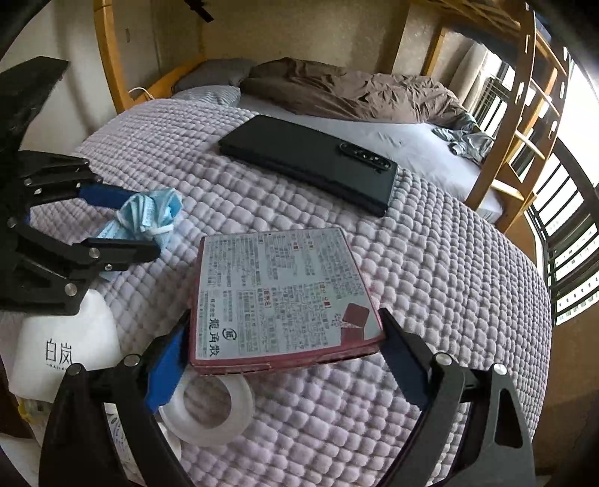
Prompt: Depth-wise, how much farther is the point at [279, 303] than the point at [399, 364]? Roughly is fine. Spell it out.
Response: two centimetres

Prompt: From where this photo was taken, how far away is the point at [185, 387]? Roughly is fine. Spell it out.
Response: twelve centimetres

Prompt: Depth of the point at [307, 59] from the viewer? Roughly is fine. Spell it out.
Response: one hundred forty-seven centimetres

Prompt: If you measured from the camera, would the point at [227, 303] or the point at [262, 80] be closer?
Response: the point at [227, 303]

